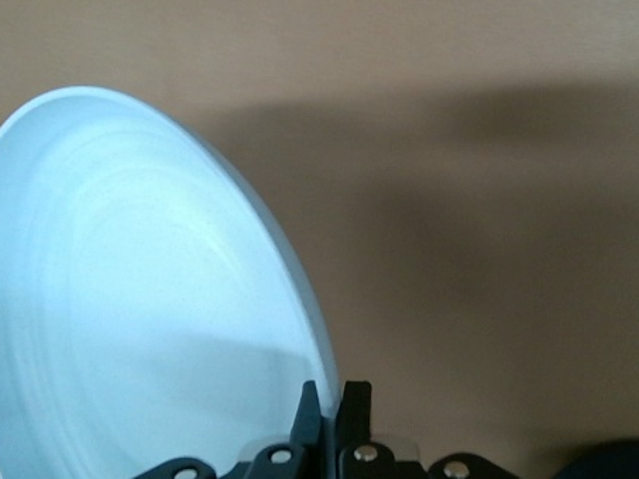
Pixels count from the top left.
### How big is the depth gap between the surface at (374, 224) and the surface at (202, 258)? (Unit: inches) Number only.
4.6

### How big is the depth gap between the surface at (336, 264) and the surface at (179, 159)? (Unit: inches) Number only.
5.7

### How big is the depth gap between the surface at (515, 97) and the surface at (208, 179)? (Unit: inches) Number only.
2.8

